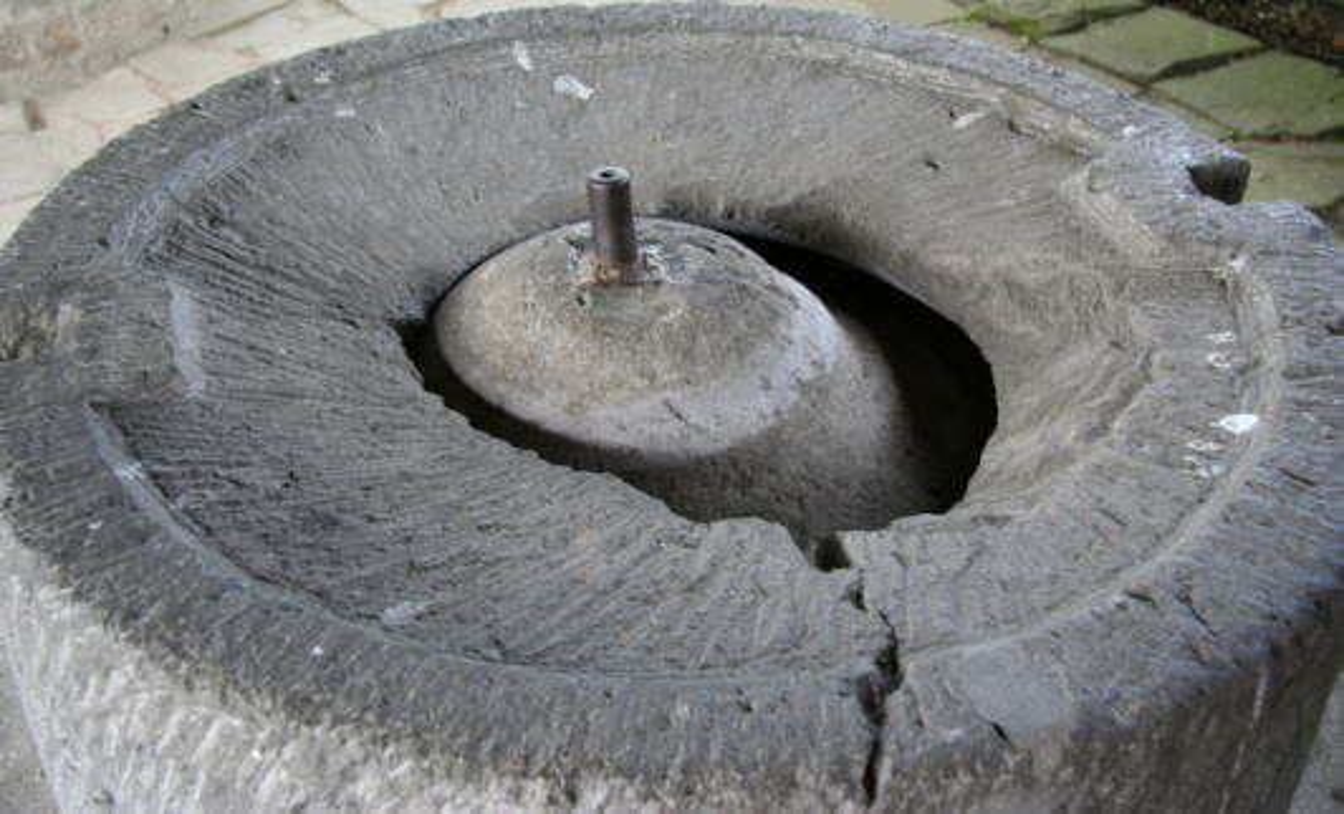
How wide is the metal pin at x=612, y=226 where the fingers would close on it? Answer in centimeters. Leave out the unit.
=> 2.5
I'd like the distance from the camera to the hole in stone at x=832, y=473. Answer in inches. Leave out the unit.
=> 45.8
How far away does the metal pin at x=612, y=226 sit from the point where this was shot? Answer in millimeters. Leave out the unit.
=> 1139
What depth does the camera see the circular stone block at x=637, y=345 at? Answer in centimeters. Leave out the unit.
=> 113.7
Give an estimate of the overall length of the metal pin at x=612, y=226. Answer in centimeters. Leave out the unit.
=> 7.7
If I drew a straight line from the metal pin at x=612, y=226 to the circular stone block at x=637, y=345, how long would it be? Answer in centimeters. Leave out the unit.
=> 8.0
